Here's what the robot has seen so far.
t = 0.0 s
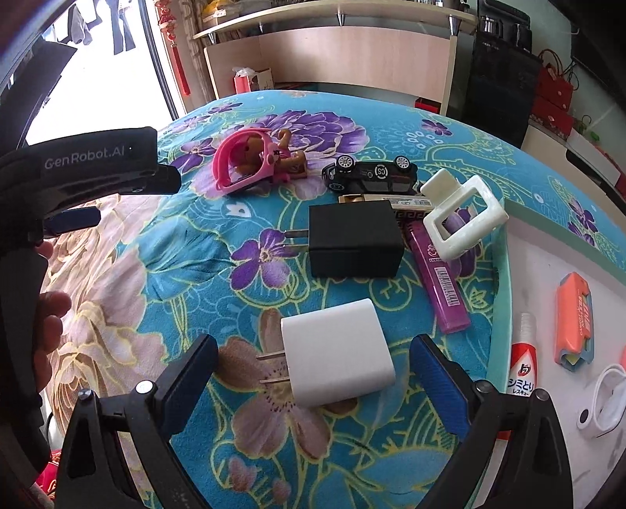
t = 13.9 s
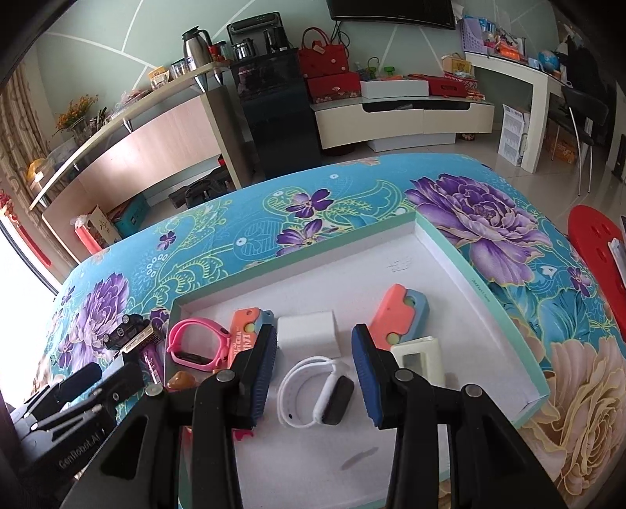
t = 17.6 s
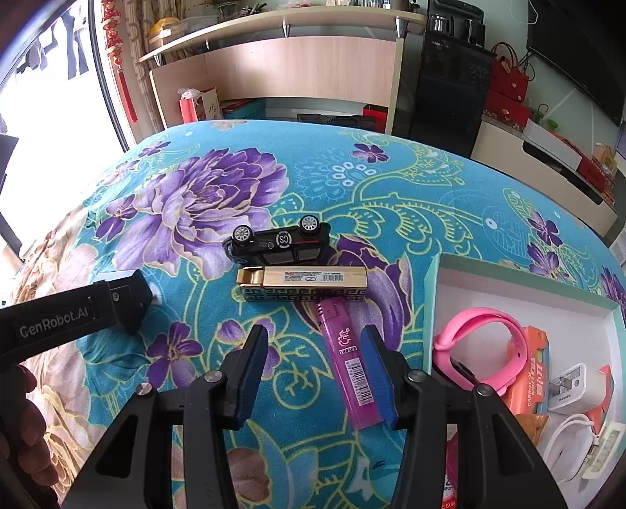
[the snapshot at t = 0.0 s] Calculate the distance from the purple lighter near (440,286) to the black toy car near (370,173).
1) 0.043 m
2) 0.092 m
2)
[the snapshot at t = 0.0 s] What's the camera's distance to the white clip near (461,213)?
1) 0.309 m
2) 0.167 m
2)
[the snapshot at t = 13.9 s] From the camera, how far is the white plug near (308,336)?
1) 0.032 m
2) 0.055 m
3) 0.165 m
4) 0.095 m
3)
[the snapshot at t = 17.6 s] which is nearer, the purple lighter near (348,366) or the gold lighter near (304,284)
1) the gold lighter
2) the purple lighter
2)
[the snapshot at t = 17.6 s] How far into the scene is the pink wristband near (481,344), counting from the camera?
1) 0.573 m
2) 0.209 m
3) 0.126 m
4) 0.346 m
3)
